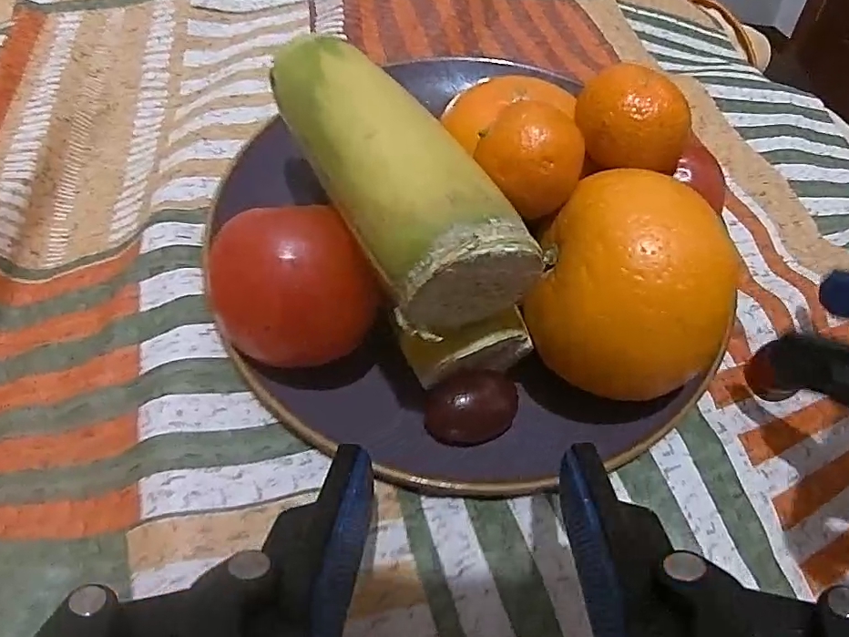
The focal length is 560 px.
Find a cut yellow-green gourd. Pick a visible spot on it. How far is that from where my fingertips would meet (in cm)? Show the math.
Where the fingertips would meet: pixel (469, 463), depth ≈ 13.1 cm
Cut yellow-green gourd: pixel (455, 253), depth ≈ 11.6 cm
Forward = object depth − fingertip depth = 11.6 − 13.1 = -1.5 cm
Right of the fingertips ≈ -0.3 cm
Down from the fingertips ≈ -4.8 cm
Distance = √(forward² + right² + down²) = √((-1.5)² + (-0.3)² + (-4.8)²) = 5.0 cm
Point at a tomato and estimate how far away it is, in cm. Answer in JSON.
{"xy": [293, 286], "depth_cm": 13.8}
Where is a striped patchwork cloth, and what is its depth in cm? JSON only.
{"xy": [10, 410], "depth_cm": 14.7}
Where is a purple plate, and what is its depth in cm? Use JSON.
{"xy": [364, 397], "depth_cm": 16.4}
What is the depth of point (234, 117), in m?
0.230
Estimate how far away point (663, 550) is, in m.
0.080
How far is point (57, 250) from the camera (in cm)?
19.2
